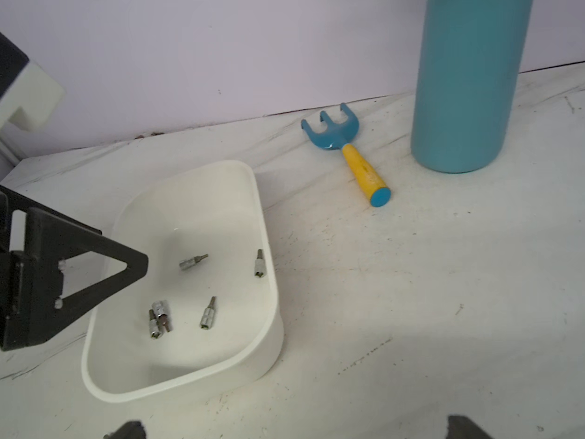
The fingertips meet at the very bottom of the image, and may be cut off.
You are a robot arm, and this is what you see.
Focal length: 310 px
approach-axis distance from the gripper tips to the yellow handle at 374,187	281 mm
side shift to align with the plain white plastic storage box at 196,214	128 mm to the left
the yellow handle at 374,187 left-right relation to gripper	right
fingertip plane to the plain white plastic storage box at 196,214	325 mm
